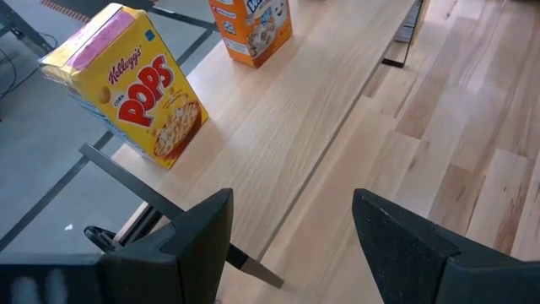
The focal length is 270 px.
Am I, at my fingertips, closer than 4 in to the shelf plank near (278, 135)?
No
